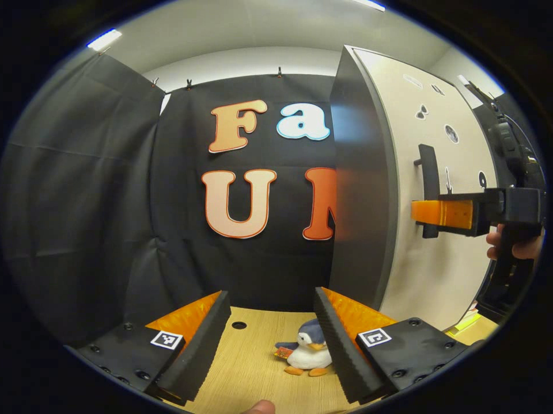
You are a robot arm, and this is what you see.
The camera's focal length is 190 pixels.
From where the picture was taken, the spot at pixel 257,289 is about 704 millimetres away.
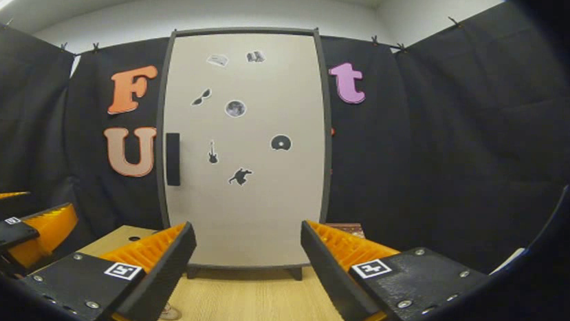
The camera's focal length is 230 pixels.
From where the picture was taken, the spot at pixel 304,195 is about 475 millimetres away.
